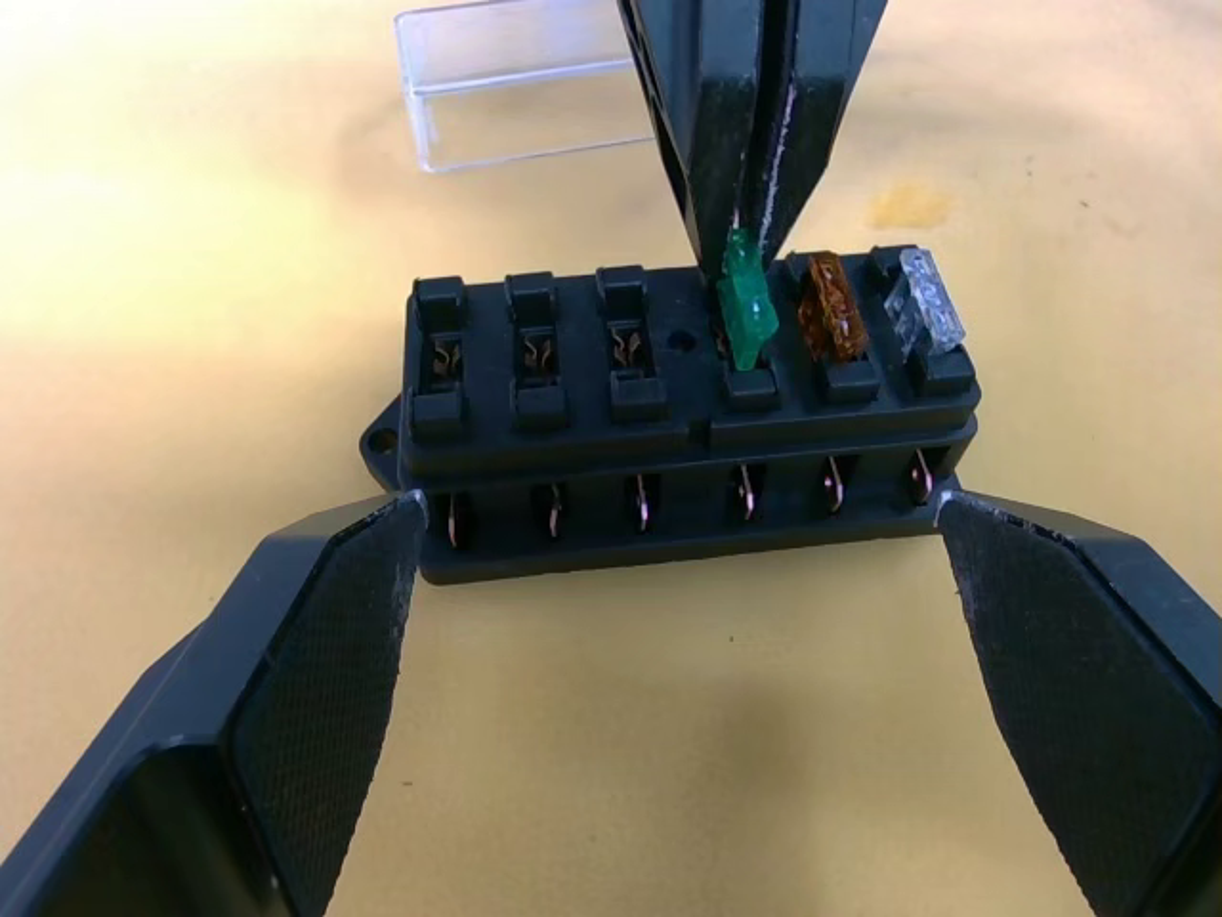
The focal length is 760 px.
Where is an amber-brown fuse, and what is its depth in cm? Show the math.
Location: (829, 316)
Opposite edges: (798, 318), (854, 299)
Span in pixels = √((854 − 798)² + (318 − 299)²) = 59 px
Actual span ≈ 1.0 cm
Depth = focal length × actual span ÷ span in pixels = 760 × 1.0 ÷ 59 = 12.9 cm
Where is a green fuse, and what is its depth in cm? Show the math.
Location: (749, 314)
Opposite edges: (729, 236), (758, 351)
Span in pixels = √((758 − 729)² + (351 − 236)²) = 119 px
Actual span ≈ 1.9 cm
Depth = focal length × actual span ÷ span in pixels = 760 × 1.9 ÷ 119 = 12.1 cm
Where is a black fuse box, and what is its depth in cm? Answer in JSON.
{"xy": [579, 428], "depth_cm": 12.6}
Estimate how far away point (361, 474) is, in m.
0.155
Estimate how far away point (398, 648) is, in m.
0.093
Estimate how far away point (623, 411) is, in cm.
12.4
